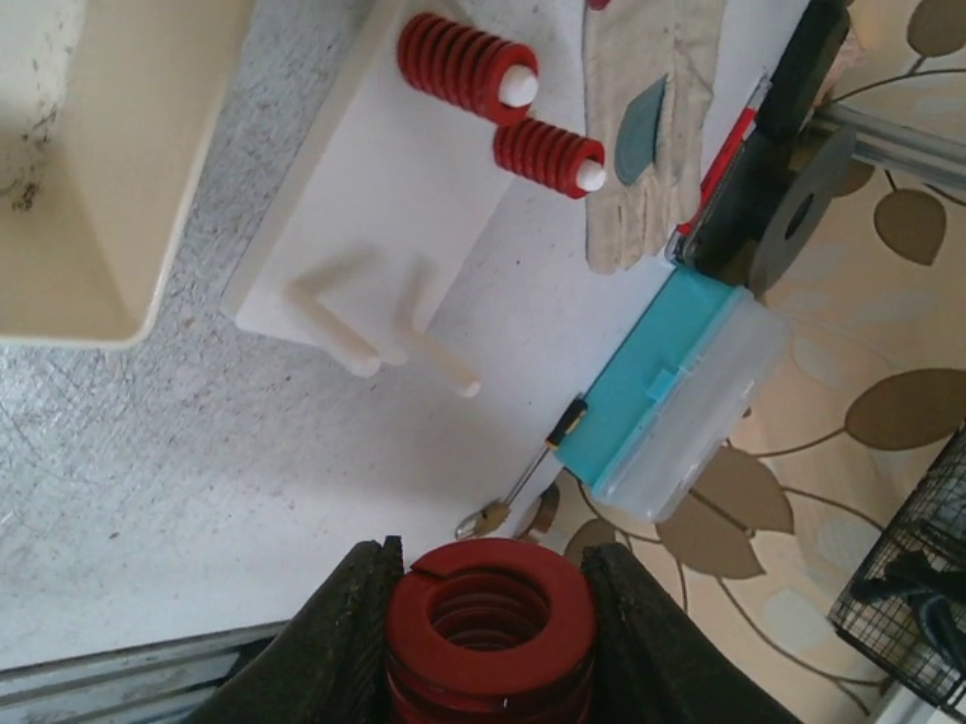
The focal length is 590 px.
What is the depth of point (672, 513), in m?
0.743
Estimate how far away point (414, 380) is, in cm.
39.9
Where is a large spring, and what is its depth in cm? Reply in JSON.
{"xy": [485, 74], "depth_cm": 21.6}
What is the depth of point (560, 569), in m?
0.087
